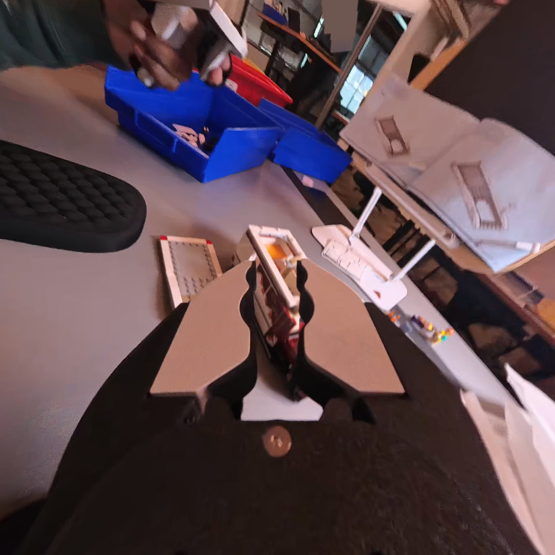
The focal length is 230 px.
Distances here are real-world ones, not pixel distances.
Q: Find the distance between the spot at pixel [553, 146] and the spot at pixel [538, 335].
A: approx. 138.1 centimeters
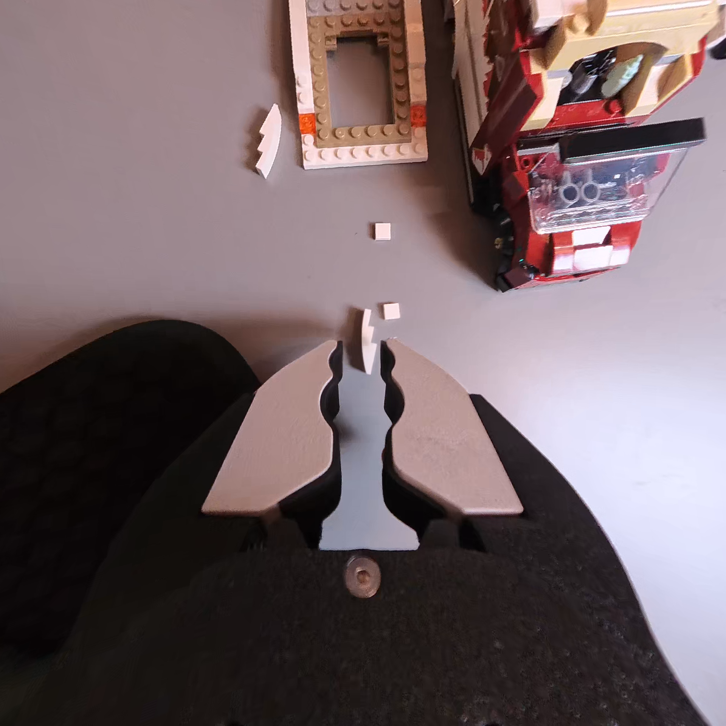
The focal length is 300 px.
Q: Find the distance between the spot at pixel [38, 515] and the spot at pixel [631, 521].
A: approx. 29.6 centimeters
